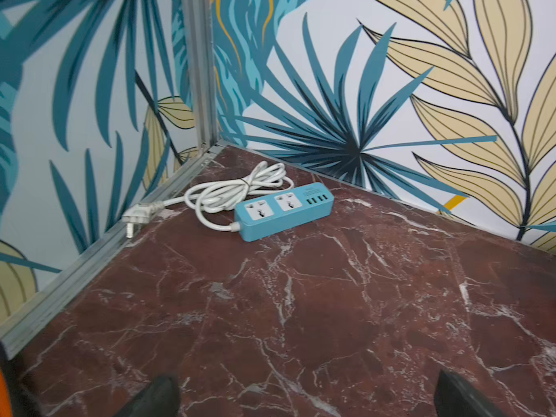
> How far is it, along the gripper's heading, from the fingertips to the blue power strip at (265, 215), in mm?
297 mm
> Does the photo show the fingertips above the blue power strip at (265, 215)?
No
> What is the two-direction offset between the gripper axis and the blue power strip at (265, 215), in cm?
Left 5.9 cm, down 7.2 cm
